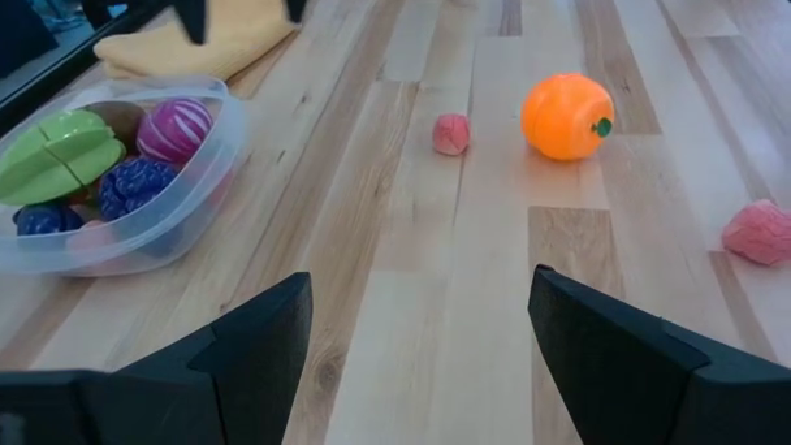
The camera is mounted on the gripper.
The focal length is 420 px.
Determine where the small pink crinkled toy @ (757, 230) lies with respect to the gripper's fingertips, reporting x, y, z in centimetres with camera axes x right, y down, z forward.
18.0, -1.1, 9.9
